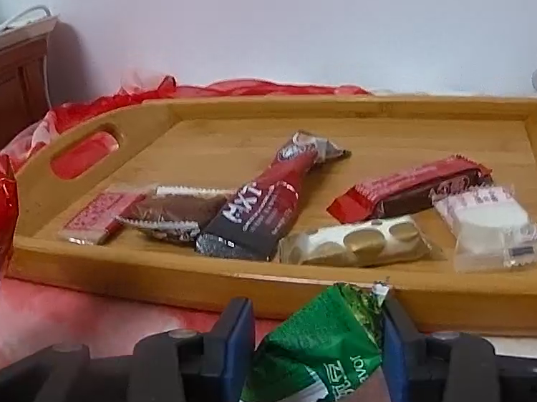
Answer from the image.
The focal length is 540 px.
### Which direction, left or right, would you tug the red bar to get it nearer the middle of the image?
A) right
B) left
B

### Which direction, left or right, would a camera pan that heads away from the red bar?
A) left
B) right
A

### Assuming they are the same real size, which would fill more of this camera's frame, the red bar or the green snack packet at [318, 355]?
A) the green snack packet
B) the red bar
A

